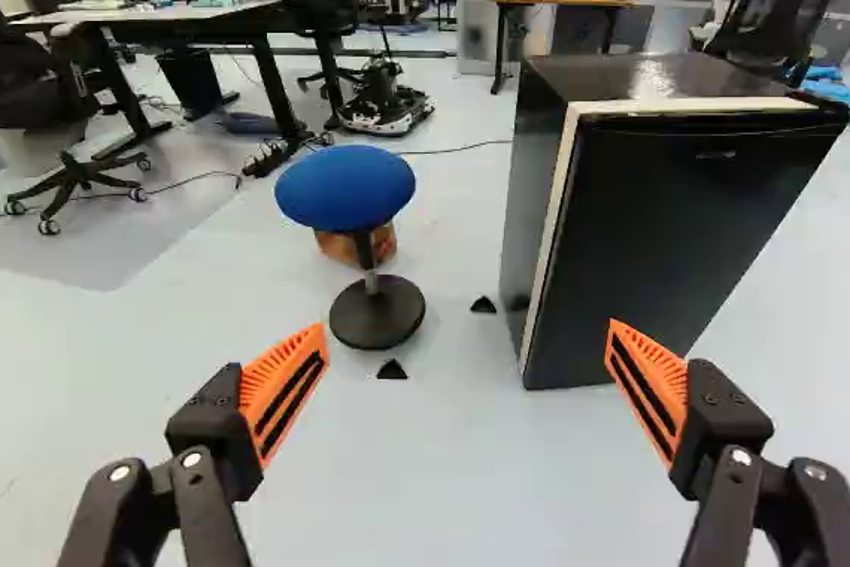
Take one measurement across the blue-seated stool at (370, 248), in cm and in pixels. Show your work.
Real size ≈ 58.5 cm
Edges: (328, 149), (408, 337)
Size in the image = √((408 - 328)² + (337 - 149)²) = 204 px
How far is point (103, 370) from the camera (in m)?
1.07
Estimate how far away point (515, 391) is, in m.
1.03
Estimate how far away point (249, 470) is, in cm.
11.9
